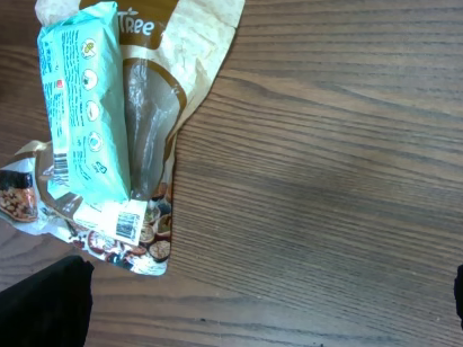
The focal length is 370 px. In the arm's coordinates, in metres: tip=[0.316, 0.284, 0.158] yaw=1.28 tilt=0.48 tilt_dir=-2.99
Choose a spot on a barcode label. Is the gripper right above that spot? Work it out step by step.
Barcode label: pixel (130, 219)
Going straight down, the gripper lands at: (333, 192)
Offset right in the picture ≈ -0.141 m
Offset up in the picture ≈ -0.020 m
Picture right, in the arm's axes = (cos(yaw), sin(yaw)) = (cos(1.28), sin(1.28)) = (0.287, 0.958)
Picture up, in the arm's axes = (-sin(yaw), cos(yaw)) = (-0.958, 0.287)
Move = offset right × picture right + offset up × picture up = -0.141 × (0.287, 0.958) + (-0.020) × (-0.958, 0.287) = (-0.021, -0.141) m
New position = tip + move = (0.316, 0.284) + (-0.021, -0.141) = (0.295, 0.143) m
Length of the move = √((-0.021)² + (-0.141)²) = 0.143 m
Lined up (within 0.02 m)? 0.143 ≥ 0.02, so no
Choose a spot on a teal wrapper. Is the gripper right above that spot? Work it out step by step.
Teal wrapper: pixel (86, 100)
Going straight down, the gripper lands at: (333, 192)
Offset right in the picture ≈ -0.147 m
Offset up in the picture ≈ 0.060 m
Picture right, in the arm's axes = (cos(yaw), sin(yaw)) = (cos(1.28), sin(1.28)) = (0.287, 0.958)
Picture up, in the arm's axes = (-sin(yaw), cos(yaw)) = (-0.958, 0.287)
Move = offset right × picture right + offset up × picture up = -0.147 × (0.287, 0.958) + 0.060 × (-0.958, 0.287) = (-0.100, -0.124) m
New position = tip + move = (0.316, 0.284) + (-0.100, -0.124) = (0.216, 0.160) m
Length of the move = √((-0.100)² + (-0.124)²) = 0.159 m
Lined up (within 0.02 m)? 0.159 ≥ 0.02, so no
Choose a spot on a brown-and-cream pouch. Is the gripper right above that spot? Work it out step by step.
Brown-and-cream pouch: pixel (178, 9)
Going straight down, the gripper lands at: (333, 192)
Offset right in the picture ≈ -0.107 m
Offset up in the picture ≈ 0.128 m
Picture right, in the arm's axes = (cos(yaw), sin(yaw)) = (cos(1.28), sin(1.28)) = (0.287, 0.958)
Picture up, in the arm's axes = (-sin(yaw), cos(yaw)) = (-0.958, 0.287)
Move = offset right × picture right + offset up × picture up = -0.107 × (0.287, 0.958) + 0.128 × (-0.958, 0.287) = (-0.153, -0.066) m
New position = tip + move = (0.316, 0.284) + (-0.153, -0.066) = (0.163, 0.218) m
Length of the move = √((-0.153)² + (-0.066)²) = 0.167 m
Lined up (within 0.02 m)? 0.167 ≥ 0.02, so no
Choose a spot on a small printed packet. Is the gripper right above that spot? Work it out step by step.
Small printed packet: pixel (20, 195)
Going straight down, the gripper lands at: (333, 192)
Offset right in the picture ≈ -0.235 m
Offset up in the picture ≈ -0.007 m
Picture right, in the arm's axes = (cos(yaw), sin(yaw)) = (cos(1.28), sin(1.28)) = (0.287, 0.958)
Picture up, in the arm's axes = (-sin(yaw), cos(yaw)) = (-0.958, 0.287)
Move = offset right × picture right + offset up × picture up = -0.235 × (0.287, 0.958) + (-0.007) × (-0.958, 0.287) = (-0.061, -0.227) m
New position = tip + move = (0.316, 0.284) + (-0.061, -0.227) = (0.255, 0.057) m
Length of the move = √((-0.061)² + (-0.227)²) = 0.235 m
Lined up (within 0.02 m)? 0.235 ≥ 0.02, so no
